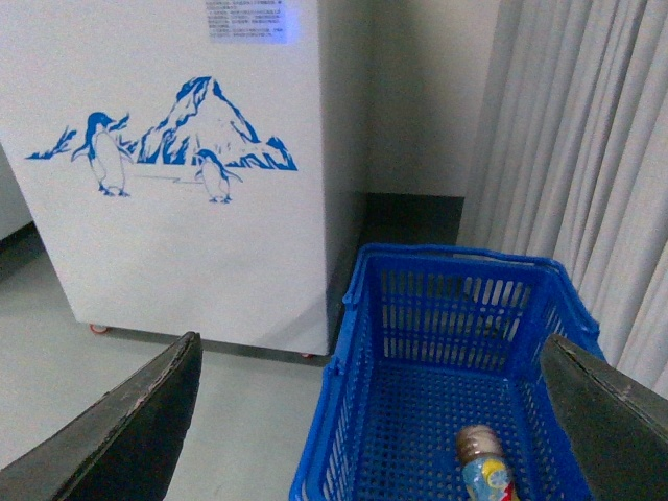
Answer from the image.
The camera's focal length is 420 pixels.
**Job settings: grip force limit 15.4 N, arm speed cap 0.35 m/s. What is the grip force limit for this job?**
15.4 N

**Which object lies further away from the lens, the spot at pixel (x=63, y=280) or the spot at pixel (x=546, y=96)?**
spot at pixel (x=63, y=280)

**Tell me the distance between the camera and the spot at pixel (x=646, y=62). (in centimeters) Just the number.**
41.4

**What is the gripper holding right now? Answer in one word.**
Nothing

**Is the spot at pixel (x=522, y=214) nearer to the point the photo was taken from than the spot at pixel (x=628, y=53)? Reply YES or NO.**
NO.

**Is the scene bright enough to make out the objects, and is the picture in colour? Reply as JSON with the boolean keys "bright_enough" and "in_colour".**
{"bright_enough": true, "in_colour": true}

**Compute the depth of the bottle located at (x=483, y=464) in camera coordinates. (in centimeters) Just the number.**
55.7

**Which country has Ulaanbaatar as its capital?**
Mongolia

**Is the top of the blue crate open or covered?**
The top of the blue crate is open.

